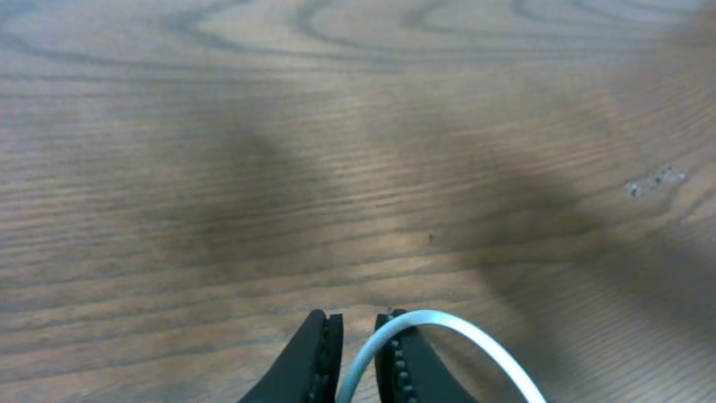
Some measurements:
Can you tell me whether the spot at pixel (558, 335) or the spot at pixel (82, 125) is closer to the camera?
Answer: the spot at pixel (82, 125)
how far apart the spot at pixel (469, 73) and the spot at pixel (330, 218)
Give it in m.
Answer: 0.194 m
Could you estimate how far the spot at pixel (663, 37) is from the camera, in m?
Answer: 0.444 m
